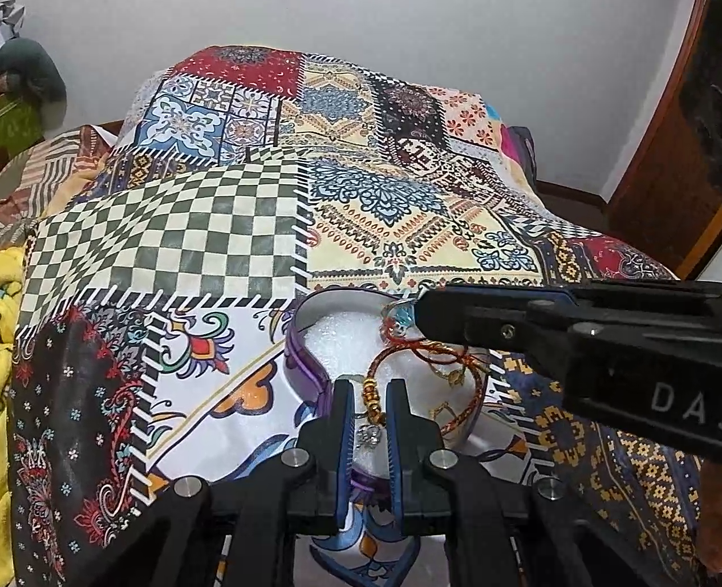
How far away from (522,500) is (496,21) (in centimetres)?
164.1

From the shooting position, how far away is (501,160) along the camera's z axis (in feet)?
2.12

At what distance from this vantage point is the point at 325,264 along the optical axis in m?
0.22

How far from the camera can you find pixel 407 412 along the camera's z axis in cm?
9.8

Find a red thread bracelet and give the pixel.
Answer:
(401, 354)

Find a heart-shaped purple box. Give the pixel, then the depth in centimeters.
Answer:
(296,354), 14.9 centimeters

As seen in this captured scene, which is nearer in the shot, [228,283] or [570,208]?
[228,283]

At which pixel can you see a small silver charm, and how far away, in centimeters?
(369, 437), 13.1 centimeters

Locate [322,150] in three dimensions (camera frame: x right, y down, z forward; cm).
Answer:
(-5.6, -20.6, 47.5)

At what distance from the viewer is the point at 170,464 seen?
4.89 inches

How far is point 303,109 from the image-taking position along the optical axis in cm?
53.6

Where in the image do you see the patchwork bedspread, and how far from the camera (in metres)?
[236,232], 0.216 metres

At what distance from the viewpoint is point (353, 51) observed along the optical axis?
114.3 cm

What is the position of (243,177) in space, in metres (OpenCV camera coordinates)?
(-0.090, -0.089, 0.247)

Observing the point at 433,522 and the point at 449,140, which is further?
the point at 449,140

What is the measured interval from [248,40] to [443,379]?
140.9 centimetres

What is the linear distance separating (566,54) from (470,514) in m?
1.88

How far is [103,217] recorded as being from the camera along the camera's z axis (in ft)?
0.74

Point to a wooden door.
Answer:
[668, 175]

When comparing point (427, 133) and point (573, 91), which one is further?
point (573, 91)

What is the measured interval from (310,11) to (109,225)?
4.118 ft

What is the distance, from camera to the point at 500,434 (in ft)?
0.55
